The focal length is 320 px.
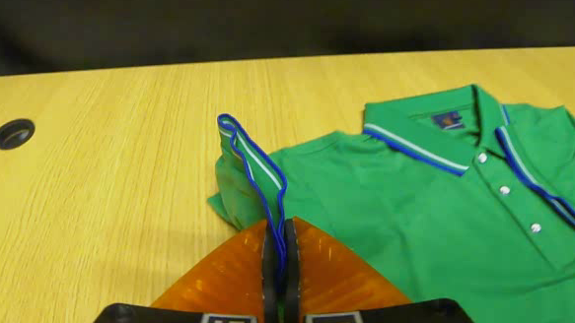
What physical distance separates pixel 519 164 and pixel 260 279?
241 millimetres

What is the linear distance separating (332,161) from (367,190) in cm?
4.0

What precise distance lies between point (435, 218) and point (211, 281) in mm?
166

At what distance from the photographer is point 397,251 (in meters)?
0.187

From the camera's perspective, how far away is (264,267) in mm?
107

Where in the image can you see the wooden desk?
[76, 204]

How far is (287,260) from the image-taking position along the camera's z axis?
111 mm

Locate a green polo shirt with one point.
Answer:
[461,224]

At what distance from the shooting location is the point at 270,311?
8.1 centimetres

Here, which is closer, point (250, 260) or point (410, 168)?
point (250, 260)

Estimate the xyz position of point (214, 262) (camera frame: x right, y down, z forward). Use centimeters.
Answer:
(-2.6, 4.4, 10.9)

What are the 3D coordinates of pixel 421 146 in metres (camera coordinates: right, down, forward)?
(0.111, -0.010, 0.244)

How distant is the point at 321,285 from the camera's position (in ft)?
0.312

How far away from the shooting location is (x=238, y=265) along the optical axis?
0.108 m

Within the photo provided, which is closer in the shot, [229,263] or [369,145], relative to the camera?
[229,263]

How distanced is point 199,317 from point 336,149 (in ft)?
0.660

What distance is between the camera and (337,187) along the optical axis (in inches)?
8.88

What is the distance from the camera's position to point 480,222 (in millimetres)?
197
